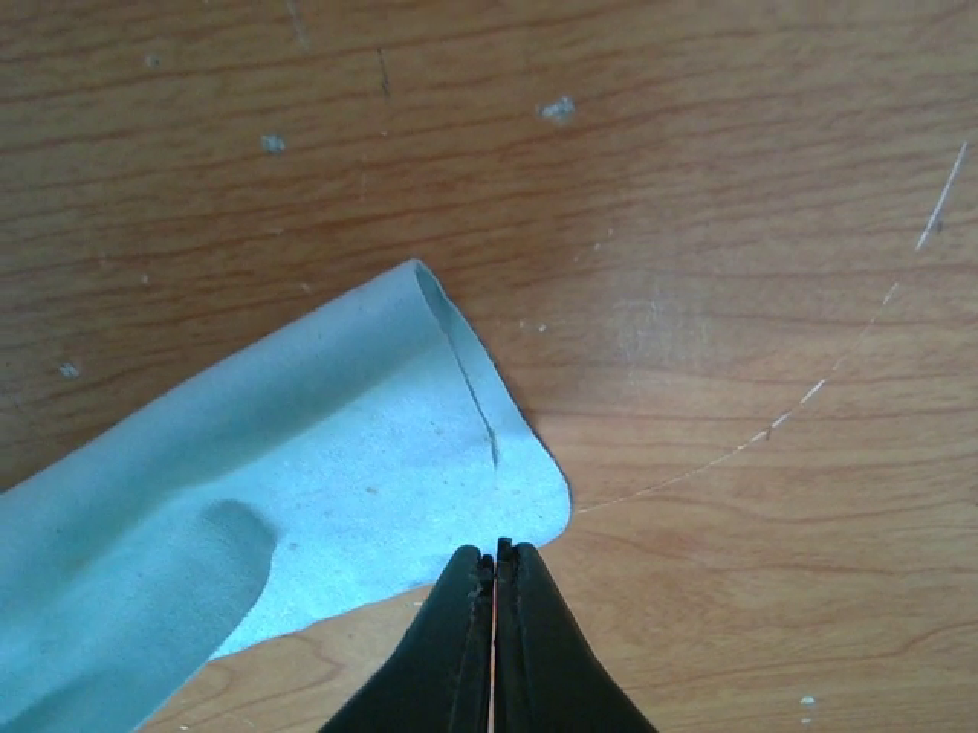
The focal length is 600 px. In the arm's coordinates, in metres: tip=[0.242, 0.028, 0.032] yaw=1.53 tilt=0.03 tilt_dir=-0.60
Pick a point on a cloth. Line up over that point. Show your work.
Cloth: at (307, 504)
Where the gripper would land: (499, 467)
Gap right in the image: about -0.040 m
Gap up in the image: about -0.009 m
Image right, in the arm's axes = (cos(yaw), sin(yaw)) = (cos(1.53), sin(1.53)) = (0.041, 0.999)
Image up, in the arm's axes = (-sin(yaw), cos(yaw)) = (-0.999, 0.041)
Move = gap right * image right + gap up * image up = -0.040 * (0.041, 0.999) + (-0.009) * (-0.999, 0.041) = (0.007, -0.040) m
Goal = tip + move = (0.242, 0.028) + (0.007, -0.040) = (0.249, -0.012) m
Length of the move = sqrt(0.007^2 + (-0.040)^2) = 0.041 m
Lined up before moving (within 0.02 m)? 0.041 >= 0.02, so no
